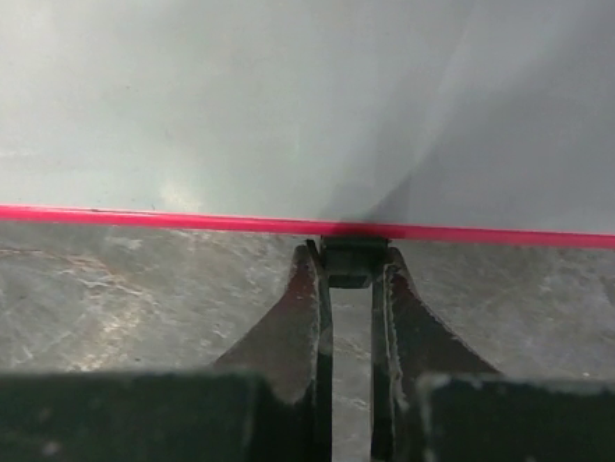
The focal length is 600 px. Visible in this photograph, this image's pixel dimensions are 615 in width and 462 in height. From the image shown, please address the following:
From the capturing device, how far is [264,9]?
0.137m

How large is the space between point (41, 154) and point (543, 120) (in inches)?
5.03

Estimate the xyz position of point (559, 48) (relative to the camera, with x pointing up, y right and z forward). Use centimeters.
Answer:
(4.3, 6.0, 13.6)

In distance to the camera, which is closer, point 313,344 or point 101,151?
point 313,344

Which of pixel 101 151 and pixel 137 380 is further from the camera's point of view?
pixel 101 151

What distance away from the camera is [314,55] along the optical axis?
0.142 metres

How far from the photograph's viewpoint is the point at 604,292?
167 millimetres

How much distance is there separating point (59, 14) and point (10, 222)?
5.9 centimetres

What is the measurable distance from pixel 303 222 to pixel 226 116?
0.115ft

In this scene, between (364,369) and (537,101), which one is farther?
(537,101)

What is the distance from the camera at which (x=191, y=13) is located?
0.139 meters

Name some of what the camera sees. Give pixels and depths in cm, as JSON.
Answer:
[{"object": "rim clip", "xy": [350, 251], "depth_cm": 13.9}]

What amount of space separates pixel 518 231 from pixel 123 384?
0.466 feet

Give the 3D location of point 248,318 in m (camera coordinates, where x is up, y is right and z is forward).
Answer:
(-0.025, -0.016, 0.178)

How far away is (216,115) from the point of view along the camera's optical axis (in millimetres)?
151

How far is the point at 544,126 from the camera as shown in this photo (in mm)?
146

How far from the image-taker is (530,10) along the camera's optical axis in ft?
0.433

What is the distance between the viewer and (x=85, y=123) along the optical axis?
154 millimetres
